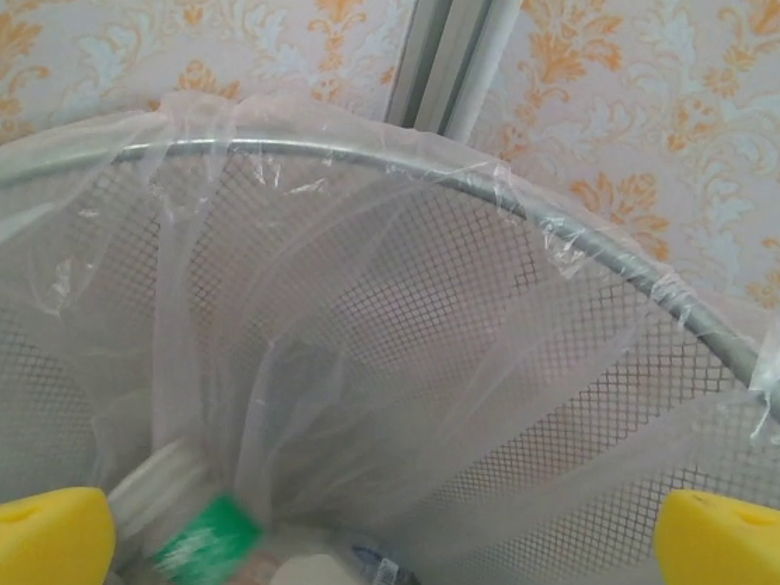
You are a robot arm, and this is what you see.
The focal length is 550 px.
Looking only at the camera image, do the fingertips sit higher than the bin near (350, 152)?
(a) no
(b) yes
a
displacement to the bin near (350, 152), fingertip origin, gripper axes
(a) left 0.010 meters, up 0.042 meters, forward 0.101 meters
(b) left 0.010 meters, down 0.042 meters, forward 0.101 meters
a
